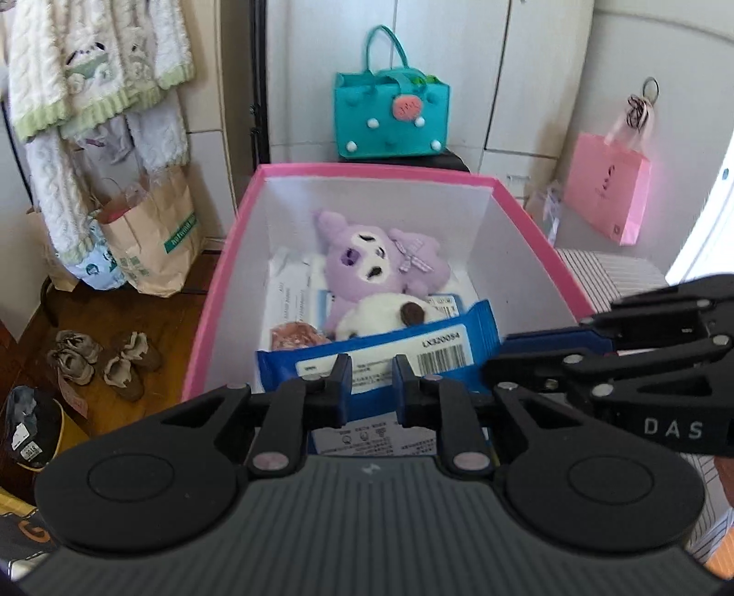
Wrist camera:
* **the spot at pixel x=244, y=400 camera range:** 9.1 cm
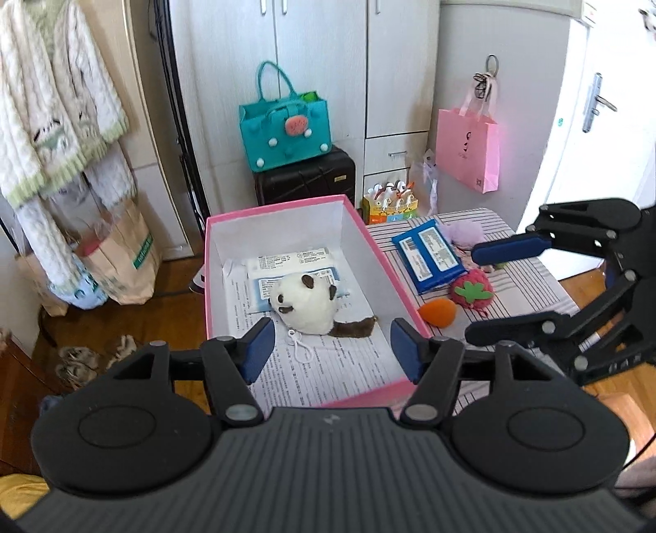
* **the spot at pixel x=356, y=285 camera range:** 45.5 cm
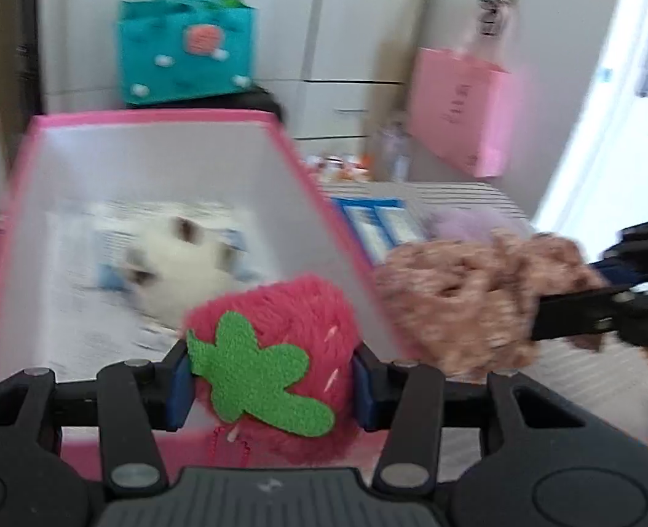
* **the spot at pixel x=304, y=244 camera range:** 33.7 cm
